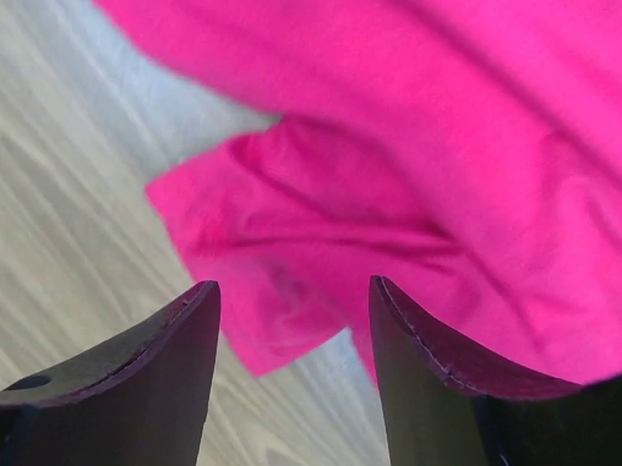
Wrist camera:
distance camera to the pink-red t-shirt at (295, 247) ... 190 mm.
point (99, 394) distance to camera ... 67 mm.
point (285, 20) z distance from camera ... 170 mm.
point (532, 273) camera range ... 198 mm.
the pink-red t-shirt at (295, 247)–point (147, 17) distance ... 101 mm.
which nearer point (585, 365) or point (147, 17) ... Point (147, 17).
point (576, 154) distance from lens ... 182 mm.
